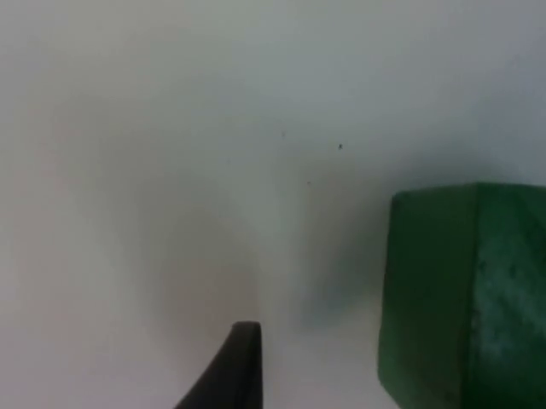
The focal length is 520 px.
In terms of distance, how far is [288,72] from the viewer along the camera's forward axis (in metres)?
0.138

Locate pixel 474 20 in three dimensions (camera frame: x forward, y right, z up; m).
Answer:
(0.140, 0.053, 0.051)

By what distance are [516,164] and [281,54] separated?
2.68 inches

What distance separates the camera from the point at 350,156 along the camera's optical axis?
13.7 cm

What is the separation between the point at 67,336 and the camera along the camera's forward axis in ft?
0.432

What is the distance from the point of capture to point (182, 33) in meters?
0.137

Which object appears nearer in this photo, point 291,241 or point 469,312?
point 469,312

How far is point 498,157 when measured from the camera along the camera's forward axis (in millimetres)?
139

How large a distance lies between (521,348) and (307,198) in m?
0.065

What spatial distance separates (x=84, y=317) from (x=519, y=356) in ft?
0.325

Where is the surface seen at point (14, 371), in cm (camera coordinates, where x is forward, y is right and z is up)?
(13.1, -6.5, -3.9)

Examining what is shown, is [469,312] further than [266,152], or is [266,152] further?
[266,152]

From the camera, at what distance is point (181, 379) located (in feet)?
0.433

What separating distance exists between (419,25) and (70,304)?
0.379 feet

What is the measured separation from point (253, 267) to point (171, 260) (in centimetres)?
2.1

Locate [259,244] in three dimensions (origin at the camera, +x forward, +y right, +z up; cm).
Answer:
(13.5, -0.4, -0.8)

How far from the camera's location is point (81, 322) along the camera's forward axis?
0.132 meters

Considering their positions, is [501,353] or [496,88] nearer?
[501,353]

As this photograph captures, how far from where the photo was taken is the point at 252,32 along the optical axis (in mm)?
138

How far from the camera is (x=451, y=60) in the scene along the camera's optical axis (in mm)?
139

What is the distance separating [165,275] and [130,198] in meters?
0.022
